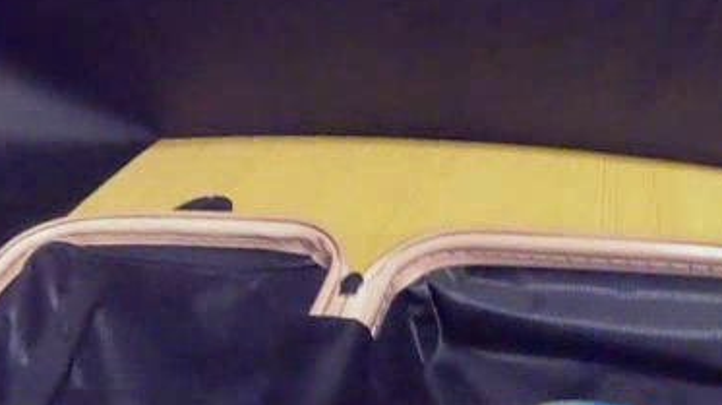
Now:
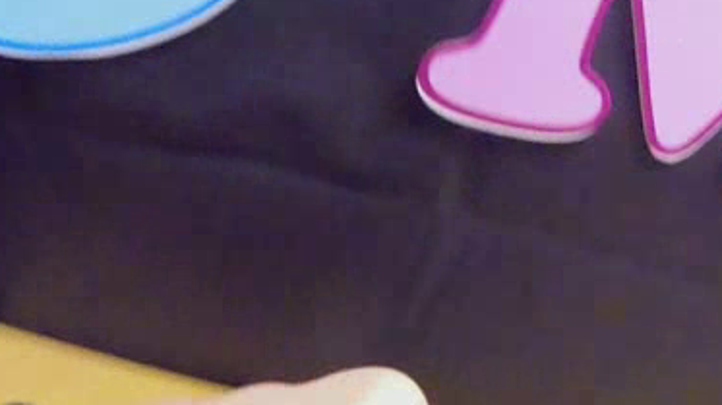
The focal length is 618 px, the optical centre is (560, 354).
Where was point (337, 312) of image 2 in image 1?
[600, 21]
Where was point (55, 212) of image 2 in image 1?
out of view
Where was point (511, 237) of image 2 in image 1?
out of view
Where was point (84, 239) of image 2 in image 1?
out of view
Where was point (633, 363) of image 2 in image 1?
out of view
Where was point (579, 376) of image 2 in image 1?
out of view
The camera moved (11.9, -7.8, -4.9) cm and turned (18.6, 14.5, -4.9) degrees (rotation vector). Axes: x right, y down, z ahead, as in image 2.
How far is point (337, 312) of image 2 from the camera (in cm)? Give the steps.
Match in image 1: (600, 21)
Lens distortion: too large to triangulate
Depth by eye ≈ 44.2 cm
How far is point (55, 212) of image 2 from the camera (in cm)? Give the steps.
Match in image 1: out of view, so can't triangulate
Depth by eye ≈ 34.9 cm
